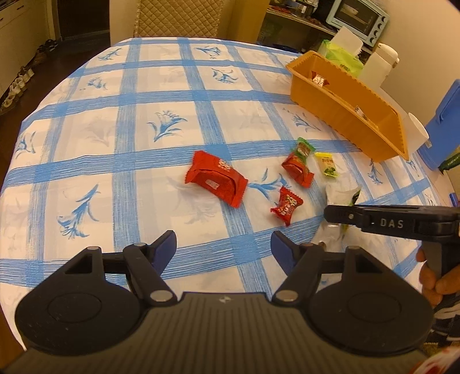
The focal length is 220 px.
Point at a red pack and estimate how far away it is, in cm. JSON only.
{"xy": [210, 172], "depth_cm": 21.1}
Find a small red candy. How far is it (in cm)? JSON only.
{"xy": [289, 200], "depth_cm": 22.5}
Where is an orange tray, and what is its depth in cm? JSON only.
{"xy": [379, 135], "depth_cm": 27.5}
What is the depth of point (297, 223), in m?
0.233
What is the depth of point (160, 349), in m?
0.038
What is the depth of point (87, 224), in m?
0.180
